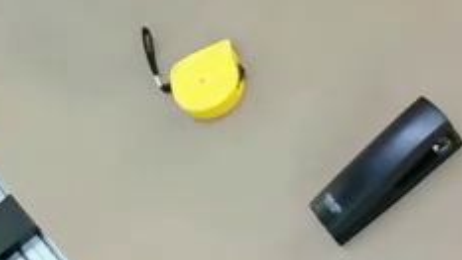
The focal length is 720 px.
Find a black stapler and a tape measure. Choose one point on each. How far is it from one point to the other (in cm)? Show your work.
Black stapler: at (421, 137), depth ≈ 46.5 cm
Tape measure: at (205, 82), depth ≈ 59.3 cm
Difference across the image ≈ 14.5 cm
Depth difference = 59.3 - 46.5 = 12.8 cm
Total distance = sqrt(difference across the image^2 + depth difference^2) = sqrt(14.5^2 + 12.8^2) = 19.3 cm
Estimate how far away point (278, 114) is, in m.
0.578
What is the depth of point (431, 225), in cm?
48.1
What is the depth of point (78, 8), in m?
0.730
